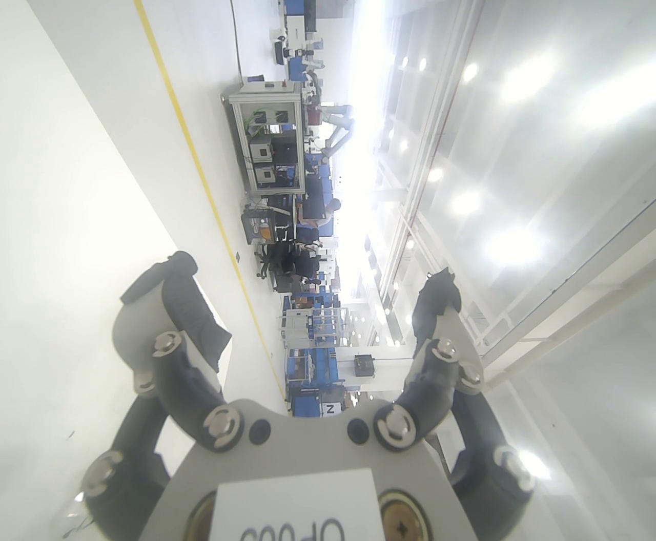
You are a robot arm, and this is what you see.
1. If I drew a straight line from point (x=177, y=125) to point (x=98, y=55), how long would it be? (in metres) Reply in plain English.
Roughly 0.59 metres in a straight line.
2. Give me the depth of point (x=304, y=199). (in metres) Reply in plain English.
About 3.63 metres from the camera.
3. What's the camera's distance to point (x=98, y=55)? (in metres) Reply in plain English.
About 1.11 metres.
4. depth check: point (x=118, y=158) vs point (x=581, y=225), which is farther
Reply in plain English.
The farther one is point (x=581, y=225).
5. What is the depth value of point (x=222, y=236)? (in metres) Reply in plain English.
The camera is 2.45 metres from point (x=222, y=236).
6. Which is closer to the camera if you compare point (x=232, y=185) and point (x=177, y=125)? Reply in plain English.
Point (x=177, y=125) is in front.
7. Tell me how far it is between point (x=118, y=158) and point (x=581, y=225). (in metres) Reply in plain English.
I'd say 4.33 metres.
